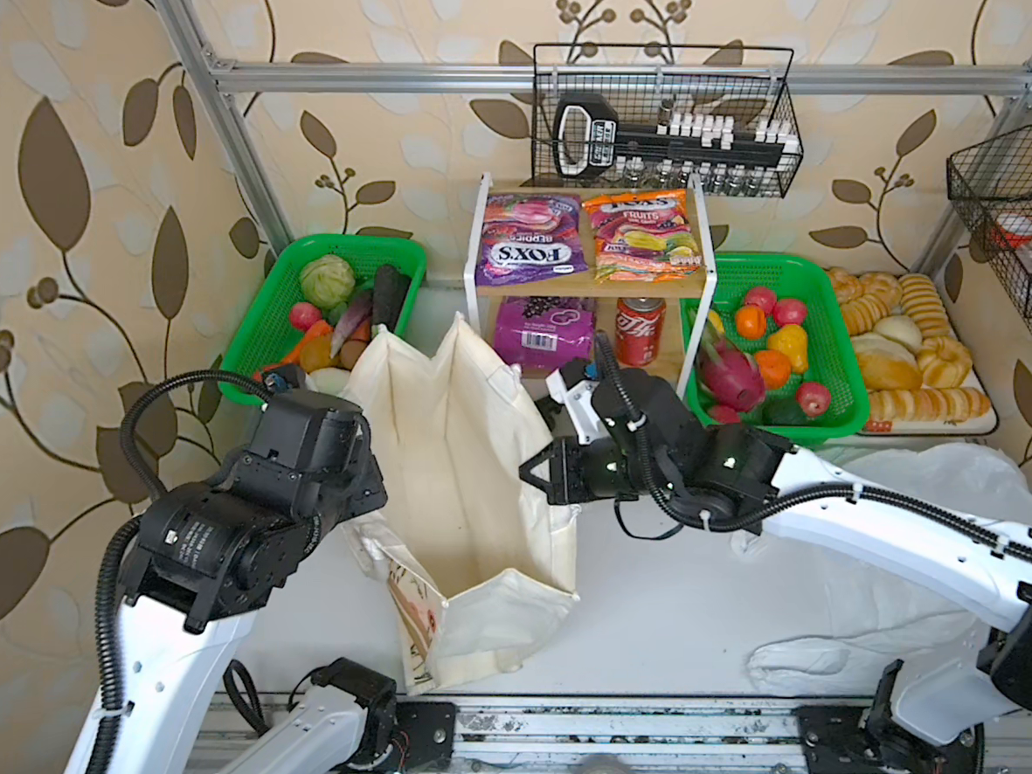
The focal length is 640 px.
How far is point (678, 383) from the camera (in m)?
0.893
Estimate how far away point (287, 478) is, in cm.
43.9
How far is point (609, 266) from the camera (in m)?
0.751
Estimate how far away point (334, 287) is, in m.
1.125
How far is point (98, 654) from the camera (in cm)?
36.7
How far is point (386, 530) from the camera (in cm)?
61.1
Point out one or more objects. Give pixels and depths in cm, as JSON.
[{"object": "orange fruit candy bag", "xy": [633, 241], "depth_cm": 77.0}, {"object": "purple Fox's candy bag", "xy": [518, 243], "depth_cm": 78.1}, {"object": "green cabbage", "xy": [328, 281], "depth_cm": 112.2}]
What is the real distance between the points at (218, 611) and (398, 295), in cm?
78.6
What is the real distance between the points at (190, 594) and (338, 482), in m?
0.158
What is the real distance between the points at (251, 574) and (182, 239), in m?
0.691
